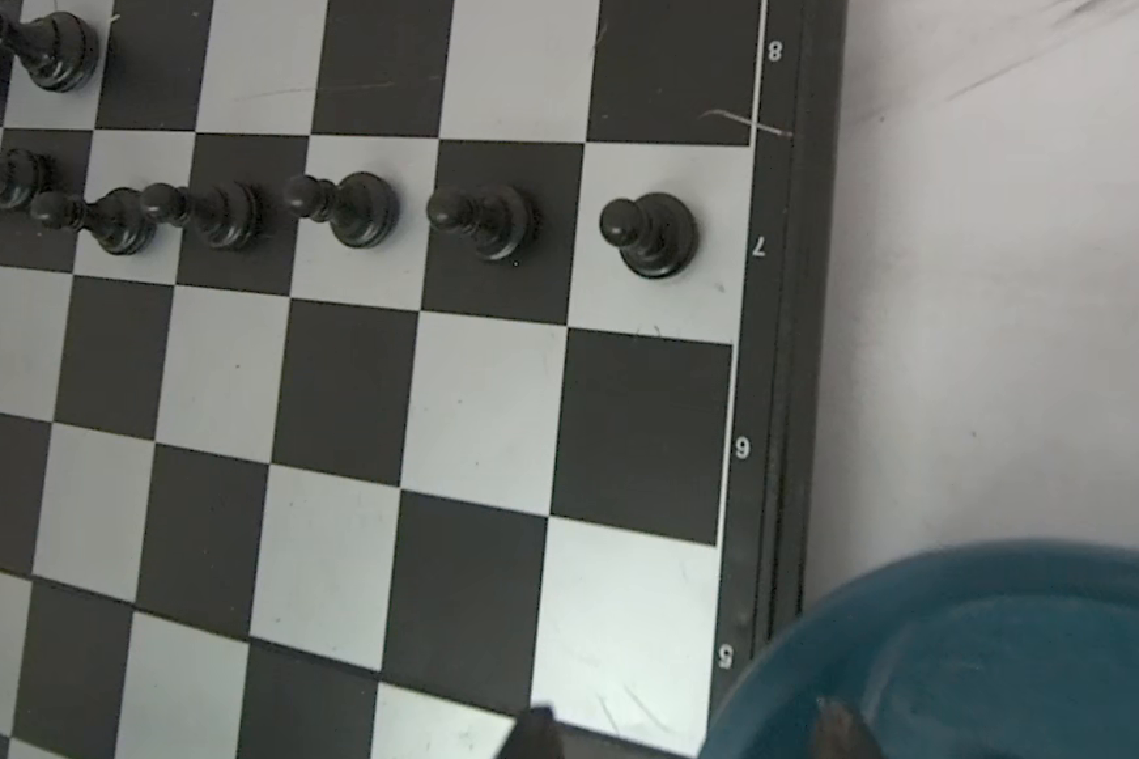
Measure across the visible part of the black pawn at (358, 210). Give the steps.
Real span ≈ 2.2 cm
Endpoints: (290, 210), (398, 210)
Span in pixels = 398 - 290 = 108 px
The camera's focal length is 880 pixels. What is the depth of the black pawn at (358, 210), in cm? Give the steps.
Depth = focal length · real span / span in pixels = 880 · 2.2 / 108 = 17.9 cm
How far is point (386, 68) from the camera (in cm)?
20.0
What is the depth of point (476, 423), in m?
0.183
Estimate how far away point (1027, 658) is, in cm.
15.9
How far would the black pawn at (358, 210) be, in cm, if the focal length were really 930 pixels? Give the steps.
Depth = focal length · real span / span in pixels = 930 · 2.2 / 108 = 18.9 cm
